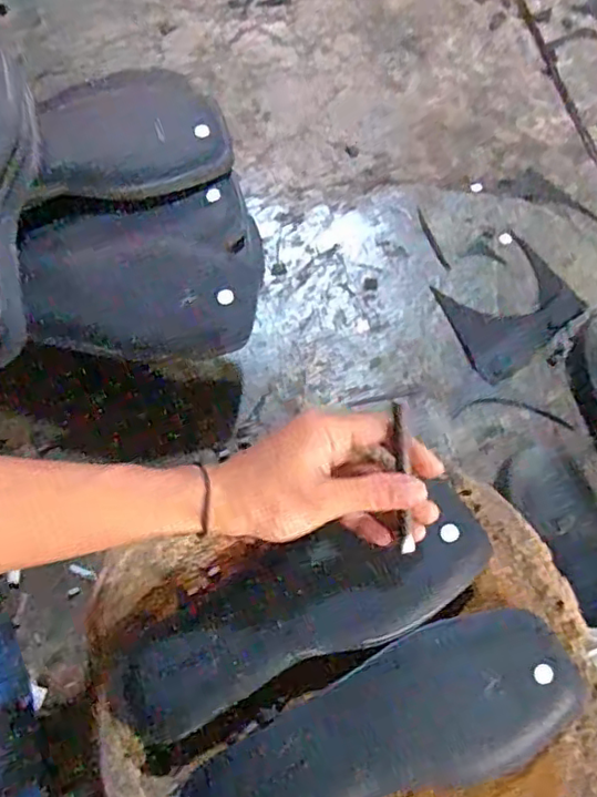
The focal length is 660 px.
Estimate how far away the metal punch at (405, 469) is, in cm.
41.1
